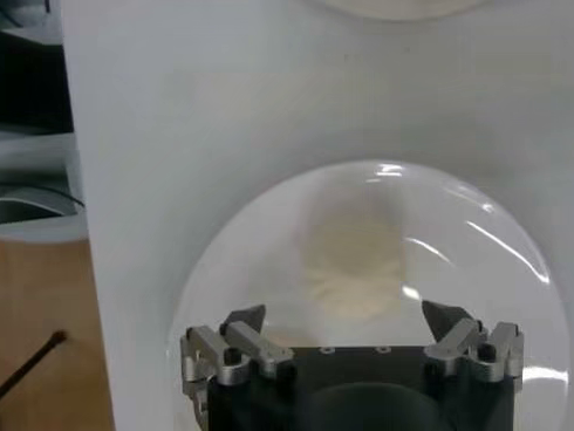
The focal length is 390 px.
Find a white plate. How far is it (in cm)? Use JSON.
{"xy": [475, 265], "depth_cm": 31.0}
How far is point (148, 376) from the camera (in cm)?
30.8
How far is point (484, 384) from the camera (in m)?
0.146
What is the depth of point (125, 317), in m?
0.306
